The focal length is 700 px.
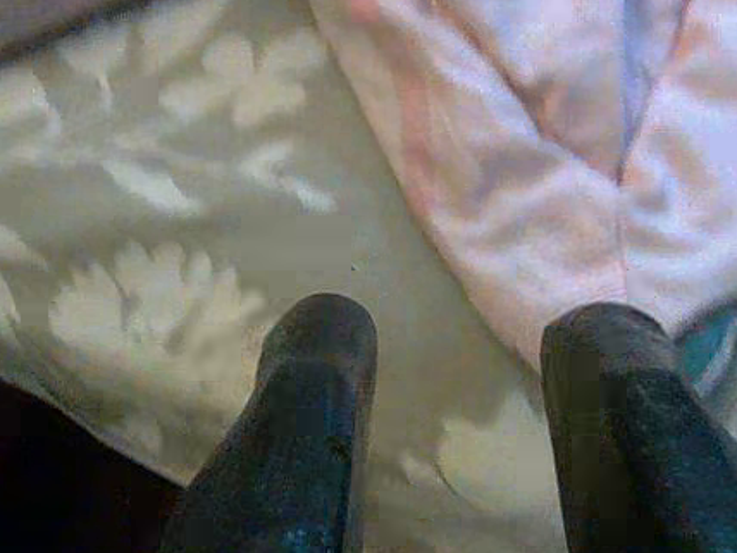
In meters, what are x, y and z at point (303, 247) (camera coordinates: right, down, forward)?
(-0.020, -0.009, 0.221)

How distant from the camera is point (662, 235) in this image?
173 millimetres

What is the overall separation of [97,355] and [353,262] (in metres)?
0.109

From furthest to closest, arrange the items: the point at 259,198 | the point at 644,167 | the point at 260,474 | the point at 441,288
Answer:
the point at 259,198 > the point at 441,288 > the point at 644,167 > the point at 260,474

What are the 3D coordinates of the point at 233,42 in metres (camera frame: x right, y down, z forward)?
(-0.048, -0.083, 0.250)

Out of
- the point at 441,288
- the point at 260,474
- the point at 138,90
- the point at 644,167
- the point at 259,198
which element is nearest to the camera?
the point at 260,474

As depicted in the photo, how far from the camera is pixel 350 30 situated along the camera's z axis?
0.212 meters

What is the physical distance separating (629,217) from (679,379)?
0.363ft

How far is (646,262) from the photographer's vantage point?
0.562ft

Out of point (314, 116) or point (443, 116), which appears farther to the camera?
point (314, 116)

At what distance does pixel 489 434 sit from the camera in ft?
0.661

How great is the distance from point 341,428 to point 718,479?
3.5 centimetres

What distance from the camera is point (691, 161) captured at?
7.02 inches

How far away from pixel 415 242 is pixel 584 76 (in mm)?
66

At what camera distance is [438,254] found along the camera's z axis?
0.662 ft

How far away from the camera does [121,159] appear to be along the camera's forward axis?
0.248 meters

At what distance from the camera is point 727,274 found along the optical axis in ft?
0.546

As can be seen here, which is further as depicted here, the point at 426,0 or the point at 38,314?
the point at 38,314

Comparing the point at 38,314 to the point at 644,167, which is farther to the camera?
the point at 38,314

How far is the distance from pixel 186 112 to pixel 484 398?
5.57 inches

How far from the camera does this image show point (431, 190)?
19.4cm

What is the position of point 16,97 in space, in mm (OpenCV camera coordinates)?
(-131, -67, 266)

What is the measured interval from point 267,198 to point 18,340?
4.99 inches
